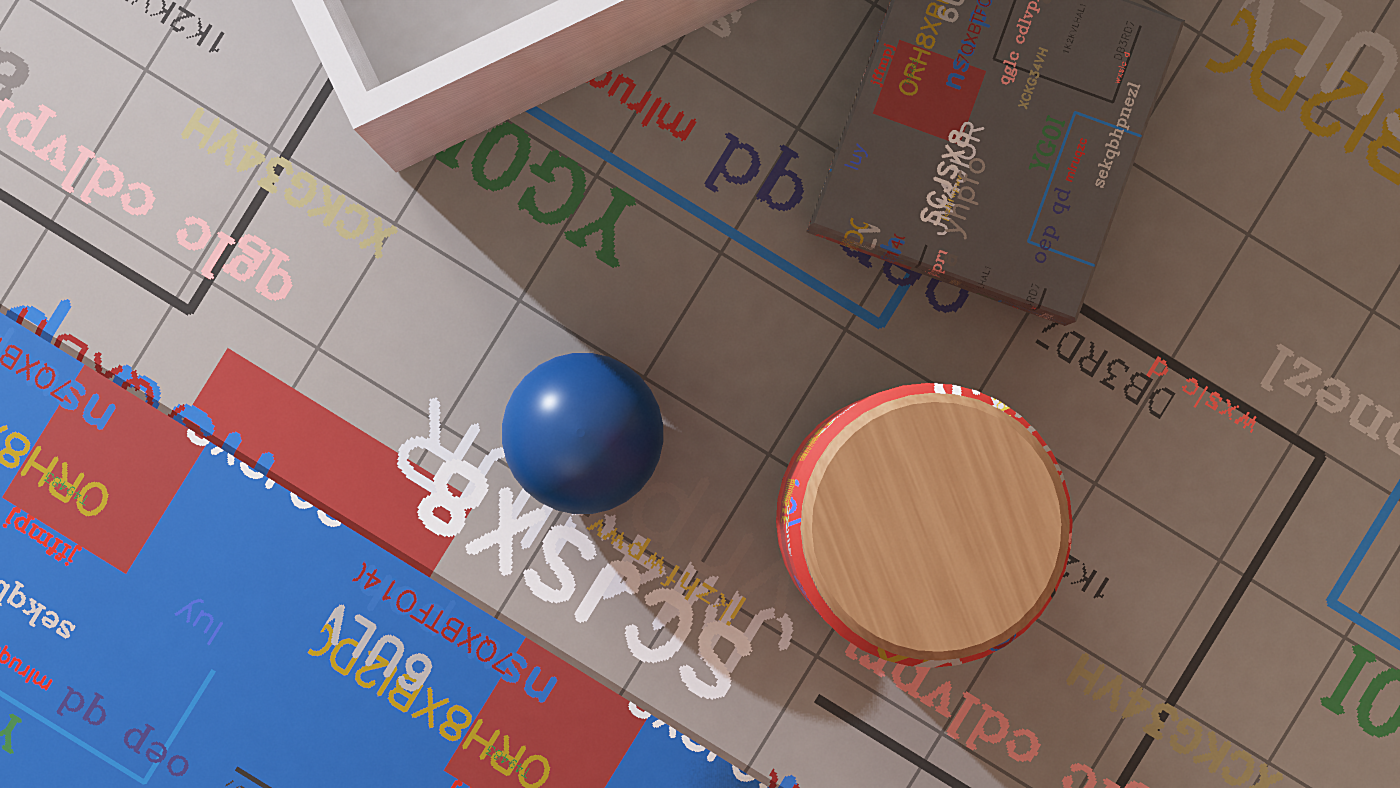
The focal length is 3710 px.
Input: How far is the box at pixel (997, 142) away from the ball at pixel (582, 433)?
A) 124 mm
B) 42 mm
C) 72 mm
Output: A)
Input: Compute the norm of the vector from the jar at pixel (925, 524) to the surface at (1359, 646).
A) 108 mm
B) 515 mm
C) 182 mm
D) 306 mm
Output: C)
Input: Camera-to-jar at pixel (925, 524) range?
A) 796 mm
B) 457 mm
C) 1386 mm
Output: A)
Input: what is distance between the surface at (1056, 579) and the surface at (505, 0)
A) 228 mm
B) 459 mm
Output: A)
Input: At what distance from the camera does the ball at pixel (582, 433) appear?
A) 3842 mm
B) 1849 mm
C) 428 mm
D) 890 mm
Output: D)
